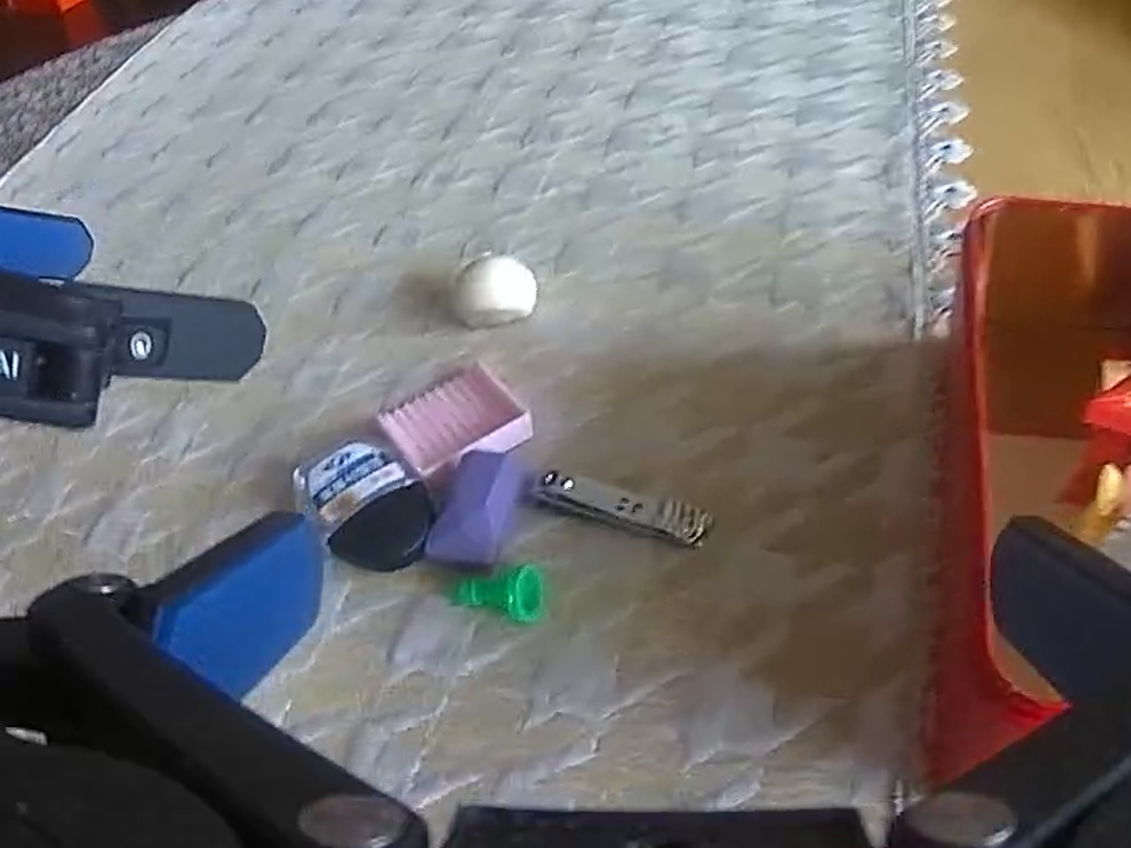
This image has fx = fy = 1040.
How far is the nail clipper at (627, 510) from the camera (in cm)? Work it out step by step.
Actual size ≈ 5.6 cm
Edges: (532, 484), (707, 532)
Size in the image = √((707 − 532)² + (532 − 484)²) = 181 px
Distance = focal length × actual size ÷ size in the image = 1040 × 5.6 ÷ 181 = 32.2 cm
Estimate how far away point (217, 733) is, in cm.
6.3
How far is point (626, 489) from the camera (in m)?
0.32
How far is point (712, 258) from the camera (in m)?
0.41
